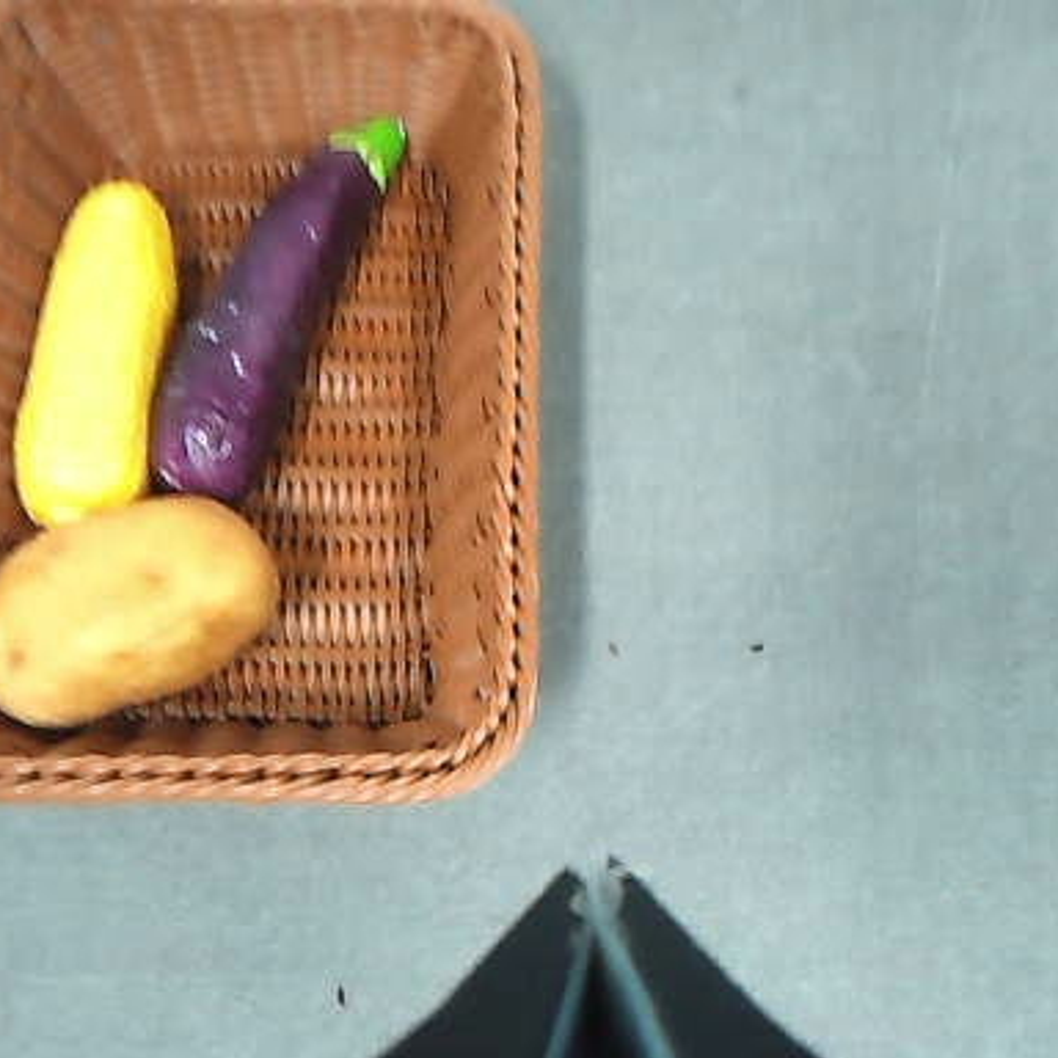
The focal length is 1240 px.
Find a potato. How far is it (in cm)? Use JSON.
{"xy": [119, 607], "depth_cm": 36.3}
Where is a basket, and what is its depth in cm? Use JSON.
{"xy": [387, 690], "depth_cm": 42.6}
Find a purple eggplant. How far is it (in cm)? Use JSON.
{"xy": [235, 370], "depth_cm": 40.5}
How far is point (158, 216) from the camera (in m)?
0.43
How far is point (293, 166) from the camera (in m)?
0.48
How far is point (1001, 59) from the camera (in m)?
0.55
